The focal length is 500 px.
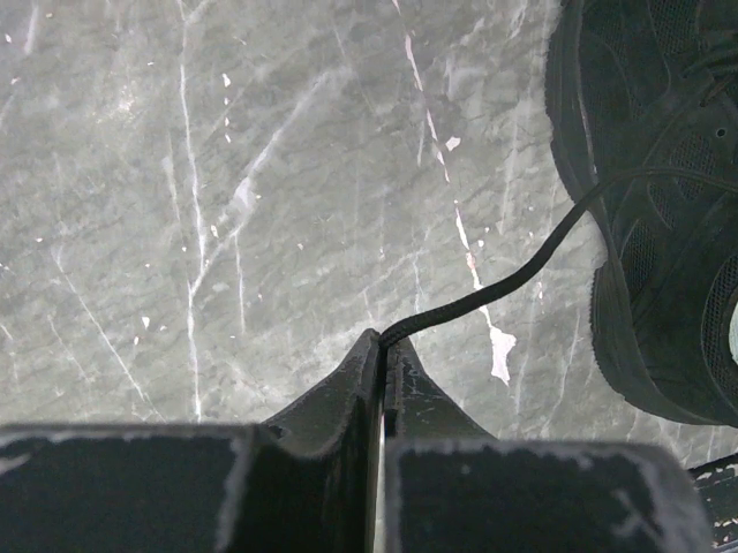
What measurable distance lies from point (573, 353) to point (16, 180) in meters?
0.338

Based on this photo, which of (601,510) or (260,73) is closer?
(601,510)

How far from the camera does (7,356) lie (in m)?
0.304

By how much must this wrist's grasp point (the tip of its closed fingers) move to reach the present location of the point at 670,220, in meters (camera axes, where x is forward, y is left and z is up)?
(0.068, -0.132, 0.044)

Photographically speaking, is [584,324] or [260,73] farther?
[584,324]

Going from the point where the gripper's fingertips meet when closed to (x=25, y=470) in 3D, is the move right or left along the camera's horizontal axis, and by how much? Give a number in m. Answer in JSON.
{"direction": "left", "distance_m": 0.029}

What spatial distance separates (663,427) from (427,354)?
0.170m

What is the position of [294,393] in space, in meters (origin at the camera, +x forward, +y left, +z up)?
(0.309, 0.045, -0.072)

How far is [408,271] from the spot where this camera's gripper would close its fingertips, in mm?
150

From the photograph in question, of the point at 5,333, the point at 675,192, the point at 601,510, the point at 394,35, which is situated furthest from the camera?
the point at 5,333

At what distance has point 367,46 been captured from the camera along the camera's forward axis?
0.274m

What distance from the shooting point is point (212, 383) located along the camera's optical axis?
307 millimetres

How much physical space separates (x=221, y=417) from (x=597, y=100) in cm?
27.5

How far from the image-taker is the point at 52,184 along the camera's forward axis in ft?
0.941

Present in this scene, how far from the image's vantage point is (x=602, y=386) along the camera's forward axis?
1.016 feet

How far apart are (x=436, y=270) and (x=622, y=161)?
0.384 feet

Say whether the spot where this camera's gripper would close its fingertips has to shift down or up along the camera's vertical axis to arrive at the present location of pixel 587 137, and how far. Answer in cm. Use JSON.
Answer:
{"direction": "up", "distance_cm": 8.8}

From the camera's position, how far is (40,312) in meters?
0.299

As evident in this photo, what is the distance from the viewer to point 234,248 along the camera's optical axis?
293 mm

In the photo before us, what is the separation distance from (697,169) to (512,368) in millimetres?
155

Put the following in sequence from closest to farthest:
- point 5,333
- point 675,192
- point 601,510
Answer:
point 601,510 < point 675,192 < point 5,333

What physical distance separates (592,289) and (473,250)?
79mm

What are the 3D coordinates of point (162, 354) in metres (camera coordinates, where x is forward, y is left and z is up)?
(0.304, 0.122, -0.046)

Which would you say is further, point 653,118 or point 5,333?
point 5,333

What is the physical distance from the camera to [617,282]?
24.9 centimetres

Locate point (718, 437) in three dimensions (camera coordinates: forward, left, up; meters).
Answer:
(0.317, -0.238, -0.110)

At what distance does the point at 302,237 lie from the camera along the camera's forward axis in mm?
292
